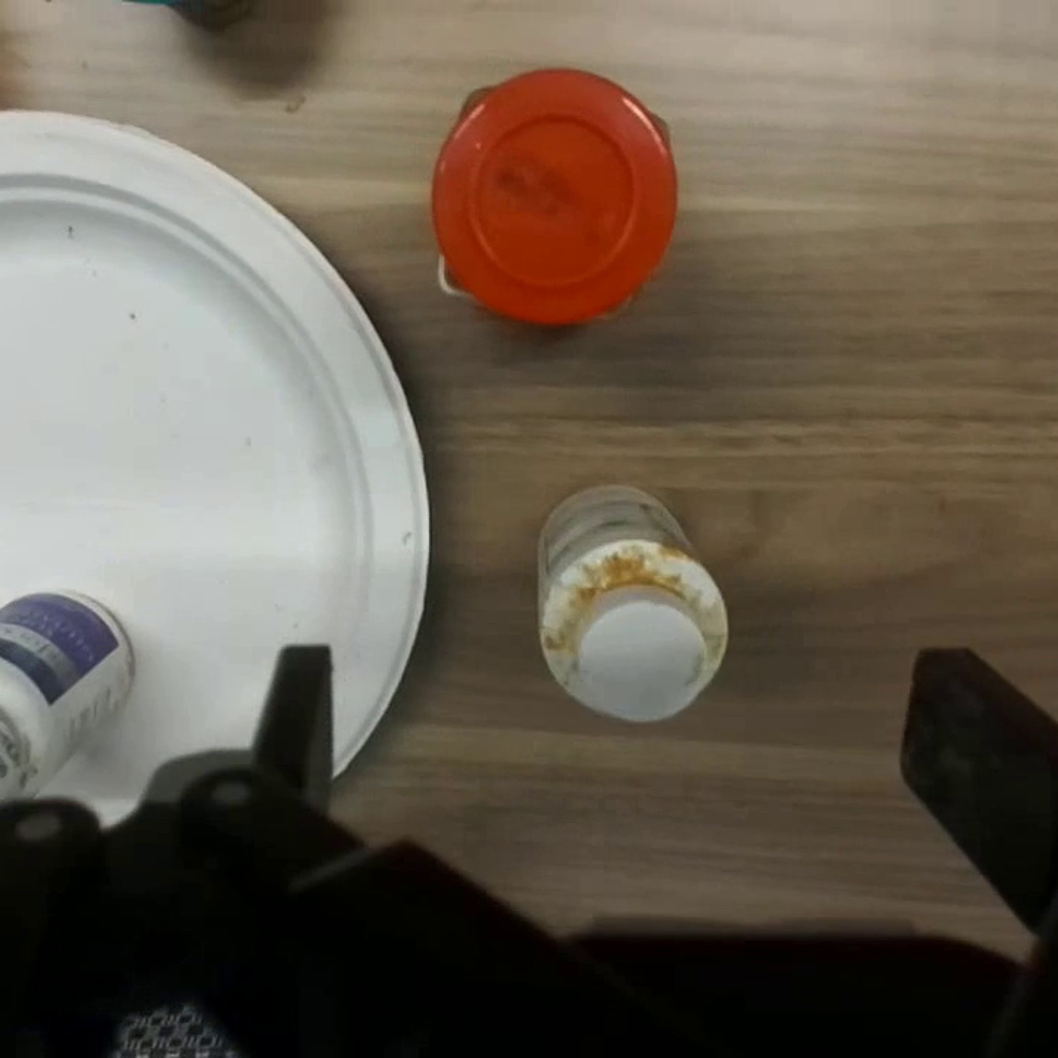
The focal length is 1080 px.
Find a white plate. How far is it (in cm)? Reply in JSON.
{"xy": [46, 387], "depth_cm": 31.5}
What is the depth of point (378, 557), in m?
0.300
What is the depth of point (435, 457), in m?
0.312
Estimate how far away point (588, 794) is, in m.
0.332
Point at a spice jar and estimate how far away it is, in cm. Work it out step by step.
Pixel: (556, 171)
Opposite edges: (554, 69), (554, 325)
Size in the image = 325 - 69 = 256 px
Actual size: about 4.3 cm
Distance = focal length * actual size / size in the image = 1080 * 4.3 / 256 = 18.1 cm
